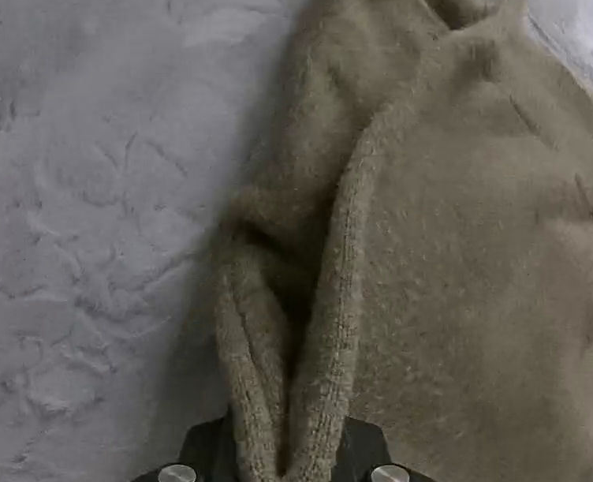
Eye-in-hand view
farther item, pixel 165,446 vs pixel 397,150 - pixel 397,150
farther one between pixel 506,65 and pixel 1,250 - pixel 506,65
pixel 200,271 depth from viewpoint - 149mm
